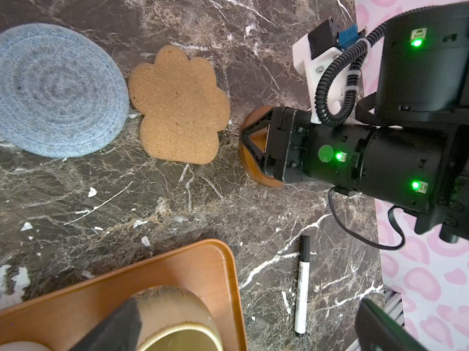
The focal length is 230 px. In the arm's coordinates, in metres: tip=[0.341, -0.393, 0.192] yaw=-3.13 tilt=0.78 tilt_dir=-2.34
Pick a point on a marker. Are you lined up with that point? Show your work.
Marker: at (305, 245)
Spot straight below the gripper: (145, 242)
Offset right in the image ≈ 0.236 m
Offset up in the image ≈ -0.028 m
Image right, in the arm's axes = (cos(yaw), sin(yaw)) = (cos(-3.13), sin(-3.13)) = (-1.000, -0.012)
Image up, in the arm's axes = (-sin(yaw), cos(yaw)) = (0.012, -1.000)
Move = offset right · image right + offset up · image up = 0.236 · (-1.000, -0.012) + (-0.028) · (0.012, -1.000) = (-0.236, 0.025) m
Goal = tip + move = (0.341, -0.393) + (-0.236, 0.025) = (0.105, -0.368) m
Length of the move = √((-0.236)² + 0.025²) = 0.237 m
Lined up (within 0.02 m)? 0.237 ≥ 0.02, so no
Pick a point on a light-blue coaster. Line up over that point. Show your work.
Light-blue coaster: at (52, 90)
Spot straight below the gripper: (145, 242)
Offset right in the image ≈ -0.079 m
Offset up in the image ≈ 0.133 m
Image right, in the arm's axes = (cos(yaw), sin(yaw)) = (cos(-3.13), sin(-3.13)) = (-1.000, -0.012)
Image up, in the arm's axes = (-sin(yaw), cos(yaw)) = (0.012, -1.000)
Move = offset right · image right + offset up · image up = -0.079 · (-1.000, -0.012) + 0.133 · (0.012, -1.000) = (0.081, -0.132) m
Goal = tip + move = (0.341, -0.393) + (0.081, -0.132) = (0.422, -0.525) m
Length of the move = √(0.081² + (-0.132)²) = 0.155 m
Lined up before the move (within 0.02 m)? 0.155 ≥ 0.02, so no
